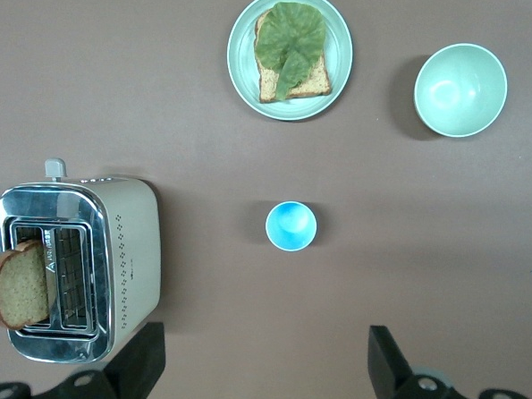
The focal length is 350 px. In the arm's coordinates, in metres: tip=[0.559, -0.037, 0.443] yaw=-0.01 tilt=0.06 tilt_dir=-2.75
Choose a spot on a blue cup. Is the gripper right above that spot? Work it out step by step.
Blue cup: pixel (291, 222)
Spot straight below the gripper: (296, 220)
Offset right in the image ≈ -0.010 m
Offset up in the image ≈ -0.002 m
Image right, in the arm's axes = (cos(yaw), sin(yaw)) = (cos(-0.01), sin(-0.01)) = (1.000, -0.010)
Image up, in the arm's axes = (-sin(yaw), cos(yaw)) = (0.010, 1.000)
Move = offset right * image right + offset up * image up = -0.010 * (1.000, -0.010) + (-0.002) * (0.010, 1.000) = (-0.010, -0.002) m
Target = tip + move = (0.559, -0.037) + (-0.010, -0.002) = (0.549, -0.039) m
Length of the move = sqrt((-0.010)^2 + (-0.002)^2) = 0.010 m
Lined up (within 0.02 m)? 0.010 < 0.02, so yes
